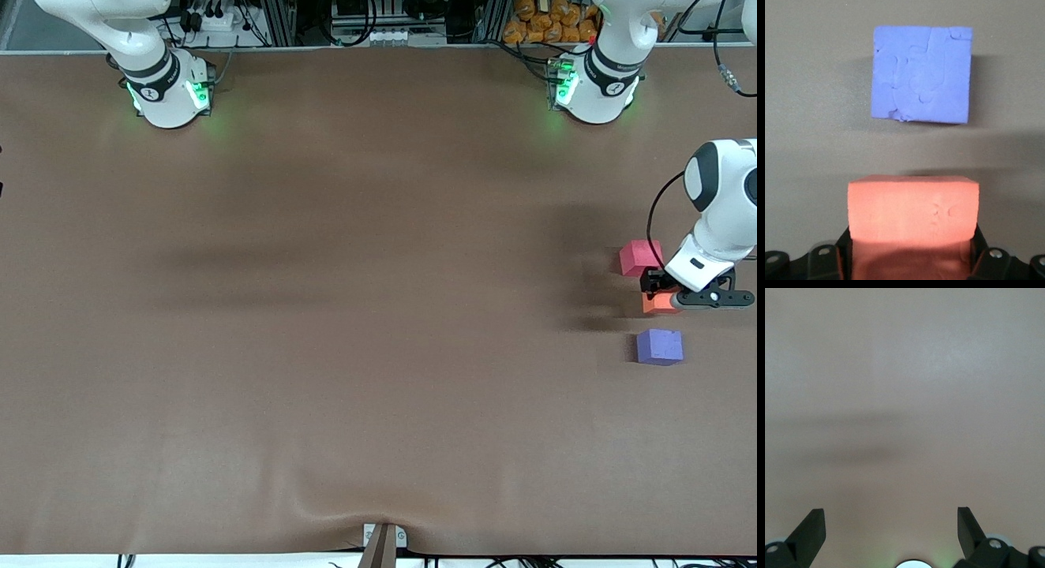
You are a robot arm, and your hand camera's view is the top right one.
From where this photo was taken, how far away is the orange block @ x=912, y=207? approximately 5.0 in
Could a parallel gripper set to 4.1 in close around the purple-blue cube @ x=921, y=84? yep
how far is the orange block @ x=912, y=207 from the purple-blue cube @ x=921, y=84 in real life approximately 3.0 in
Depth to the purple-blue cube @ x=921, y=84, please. approximately 6.5 in
